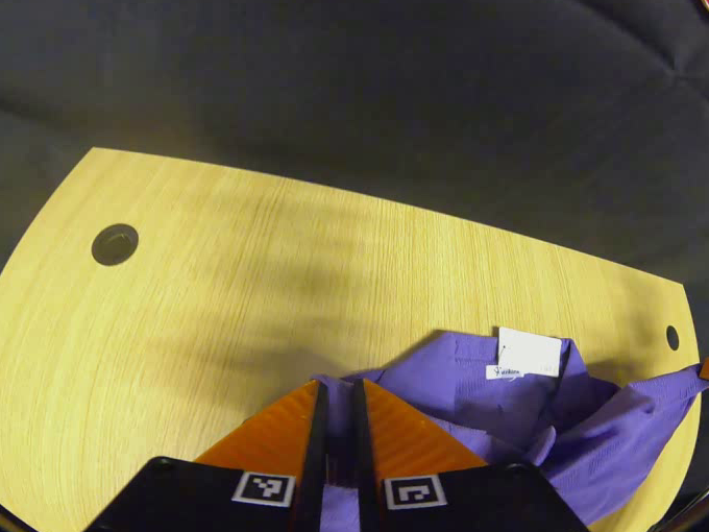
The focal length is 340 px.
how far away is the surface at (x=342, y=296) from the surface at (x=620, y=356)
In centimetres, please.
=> 43.6 cm
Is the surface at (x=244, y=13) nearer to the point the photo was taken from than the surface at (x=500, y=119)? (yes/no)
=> yes
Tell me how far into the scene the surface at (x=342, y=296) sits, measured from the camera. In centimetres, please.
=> 34.1 cm
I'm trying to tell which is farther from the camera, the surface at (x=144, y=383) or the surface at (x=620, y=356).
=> the surface at (x=620, y=356)
